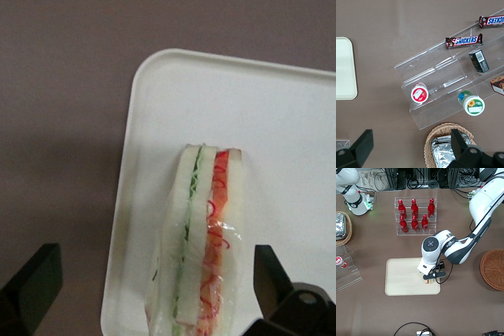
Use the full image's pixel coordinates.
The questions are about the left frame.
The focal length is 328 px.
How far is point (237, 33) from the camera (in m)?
0.274
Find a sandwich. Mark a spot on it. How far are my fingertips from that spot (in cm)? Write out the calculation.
Where the fingertips would meet: at (160, 248), depth ≈ 16.3 cm
Sandwich: at (203, 244), depth ≈ 20.4 cm
Forward = object depth − fingertip depth = 20.4 − 16.3 = 4.1 cm
Right of the fingertips ≈ 2.4 cm
Down from the fingertips ≈ 1.0 cm
Total distance = √(forward² + right² + down²) = √(4.1² + 2.4² + 1.0²) = 4.9 cm
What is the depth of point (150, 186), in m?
0.281
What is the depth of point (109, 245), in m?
0.287
